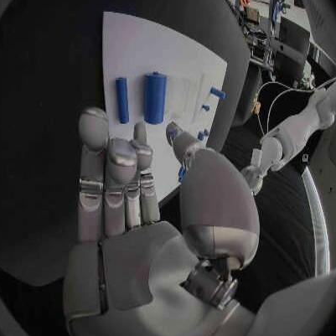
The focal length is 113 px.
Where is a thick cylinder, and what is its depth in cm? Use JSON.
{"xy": [155, 96], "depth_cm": 14.5}
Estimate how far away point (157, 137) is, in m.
0.224
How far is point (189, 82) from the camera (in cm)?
21.0
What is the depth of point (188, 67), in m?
0.188
